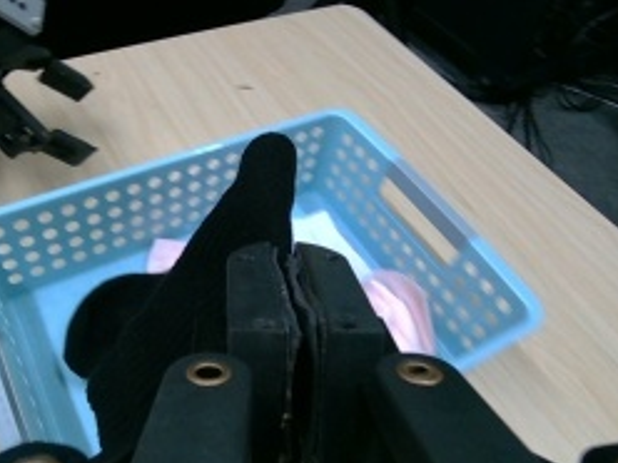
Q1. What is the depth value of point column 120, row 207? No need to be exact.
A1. approximately 36 cm

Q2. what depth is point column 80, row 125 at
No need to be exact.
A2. approximately 48 cm

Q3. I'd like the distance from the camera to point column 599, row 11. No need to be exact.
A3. approximately 190 cm

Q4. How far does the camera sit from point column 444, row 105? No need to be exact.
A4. approximately 60 cm

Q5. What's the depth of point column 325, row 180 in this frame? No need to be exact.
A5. approximately 46 cm

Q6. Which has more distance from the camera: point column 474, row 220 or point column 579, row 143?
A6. point column 579, row 143

